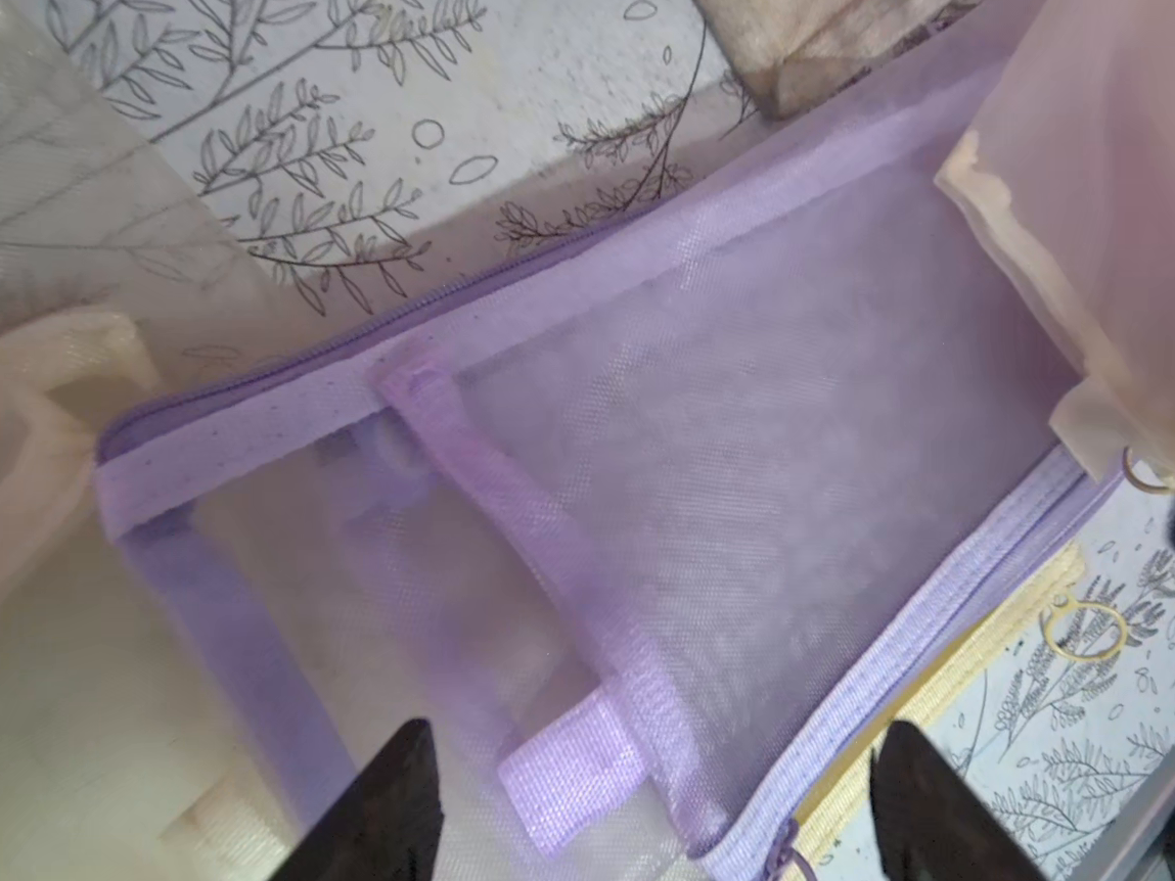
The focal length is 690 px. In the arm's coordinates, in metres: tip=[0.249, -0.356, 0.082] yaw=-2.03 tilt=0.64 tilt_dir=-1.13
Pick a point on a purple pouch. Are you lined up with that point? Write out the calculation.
Purple pouch: at (632, 506)
Spot straight below the gripper: (580, 642)
Gap right in the picture ≈ 0.021 m
Gap up in the picture ≈ 0.019 m
Picture right, in the arm's axes = (cos(yaw), sin(yaw)) = (cos(-2.03), sin(-2.03)) = (-0.443, -0.896)
Picture up, in the arm's axes = (-sin(yaw), cos(yaw)) = (0.896, -0.443)
Move = gap right * picture right + gap up * picture up = 0.021 * (-0.443, -0.896) + 0.019 * (0.896, -0.443) = (0.008, -0.027) m
New position = tip + move = (0.249, -0.356) + (0.008, -0.027) = (0.257, -0.383) m
Distance to move = sqrt(0.008^2 + (-0.027)^2) = 0.028 m
Lined up (within 0.02 m)? 0.028 >= 0.02, so no
